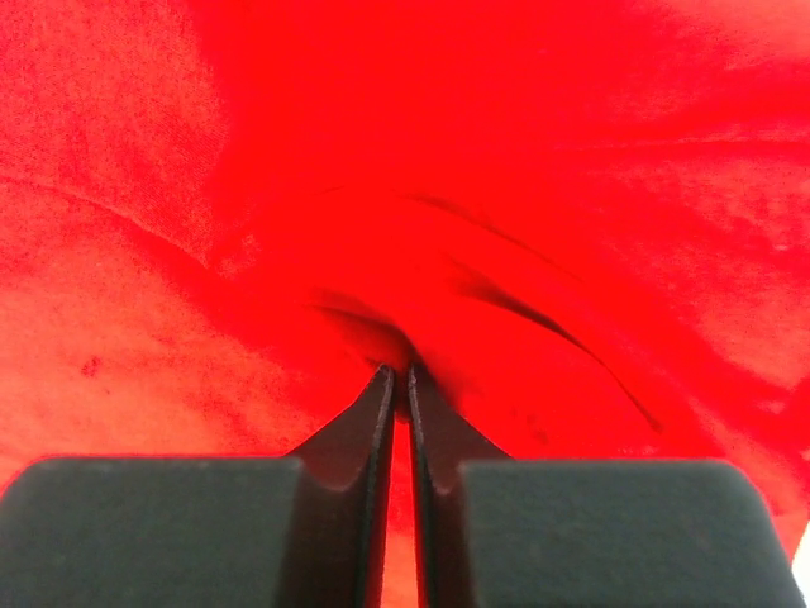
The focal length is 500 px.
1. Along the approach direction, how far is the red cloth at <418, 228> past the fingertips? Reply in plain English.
20 millimeters more.
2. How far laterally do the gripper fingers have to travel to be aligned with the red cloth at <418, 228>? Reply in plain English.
My estimate is 5 millimeters right.
